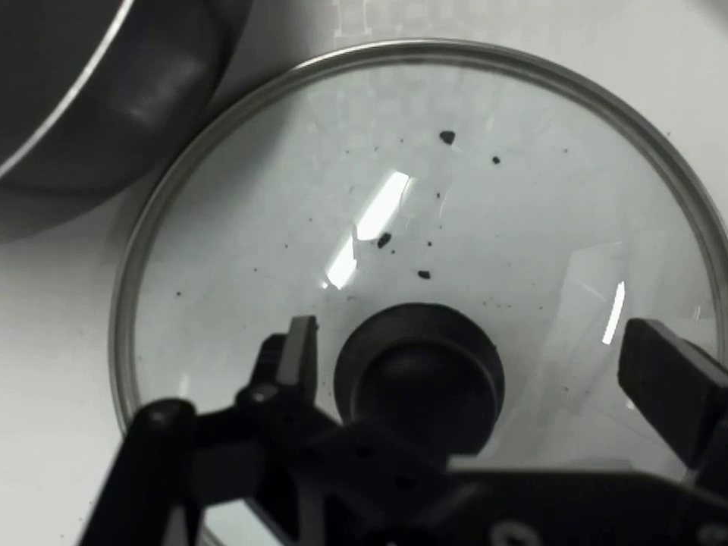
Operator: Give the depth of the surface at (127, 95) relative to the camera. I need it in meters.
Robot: 0.139
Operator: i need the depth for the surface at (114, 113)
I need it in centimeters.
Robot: 14.0
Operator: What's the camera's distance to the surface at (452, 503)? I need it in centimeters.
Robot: 7.9
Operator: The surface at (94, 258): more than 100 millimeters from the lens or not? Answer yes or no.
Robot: Yes
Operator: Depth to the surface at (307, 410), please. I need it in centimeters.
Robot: 11.0
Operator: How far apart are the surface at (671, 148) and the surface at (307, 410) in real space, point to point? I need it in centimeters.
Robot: 17.8
